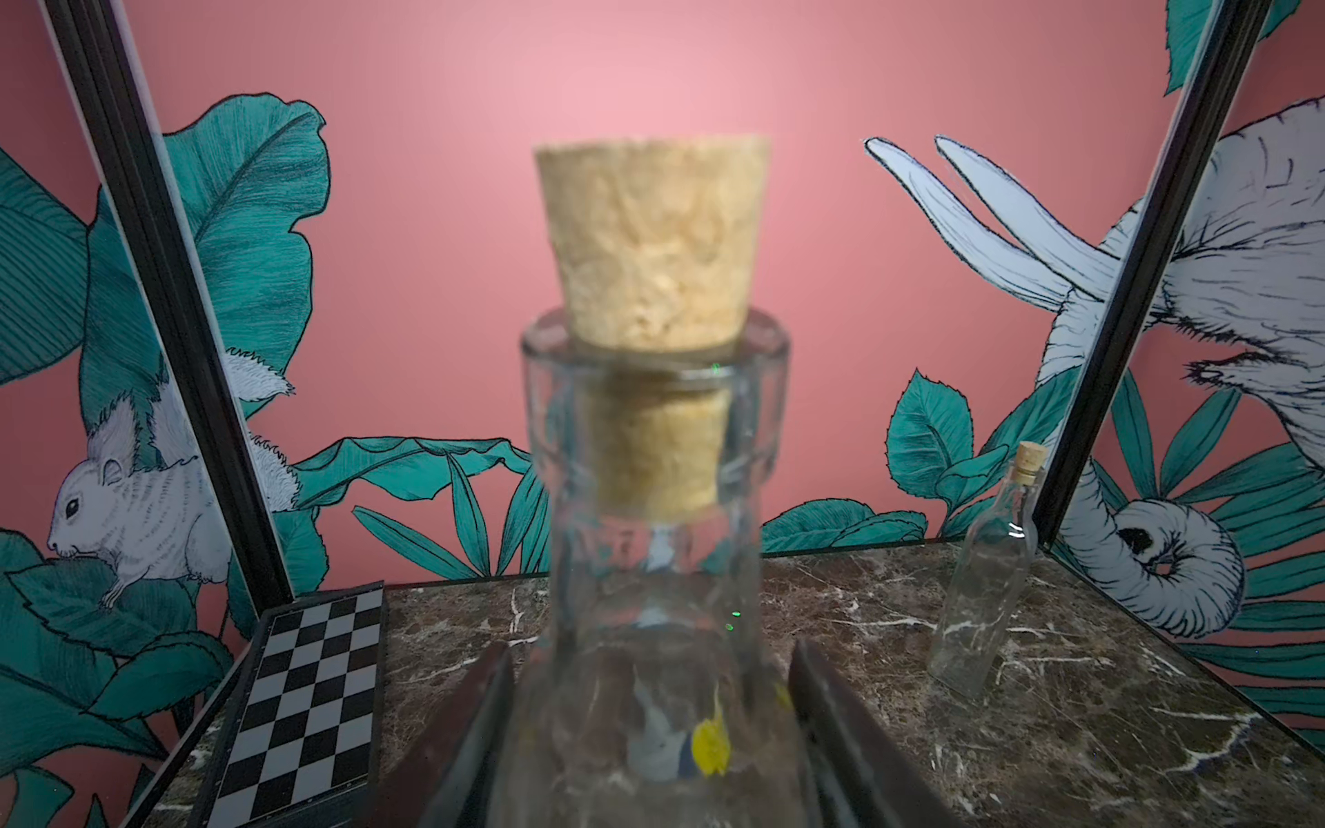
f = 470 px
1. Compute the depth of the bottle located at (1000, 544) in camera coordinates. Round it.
45 centimetres
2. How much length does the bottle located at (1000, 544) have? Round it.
27 centimetres
